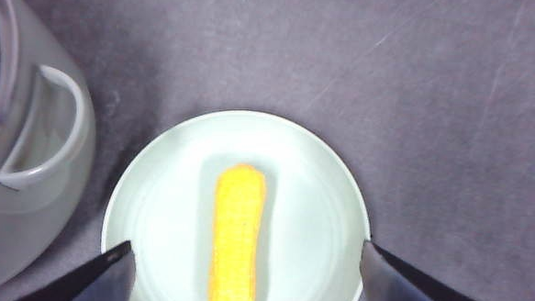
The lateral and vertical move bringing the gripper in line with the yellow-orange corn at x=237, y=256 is 0.8cm left and 8.8cm down.
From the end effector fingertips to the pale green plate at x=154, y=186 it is 21.7cm.
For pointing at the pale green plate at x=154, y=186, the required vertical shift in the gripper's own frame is down.
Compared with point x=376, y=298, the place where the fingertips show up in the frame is higher.
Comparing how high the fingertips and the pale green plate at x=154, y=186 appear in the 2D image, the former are lower.
